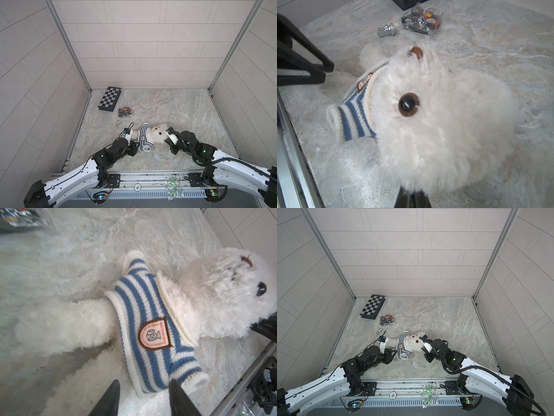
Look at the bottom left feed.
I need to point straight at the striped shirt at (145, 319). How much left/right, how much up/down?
right by 0.3 centimetres, then up by 2.5 centimetres
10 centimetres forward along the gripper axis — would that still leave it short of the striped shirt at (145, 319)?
no
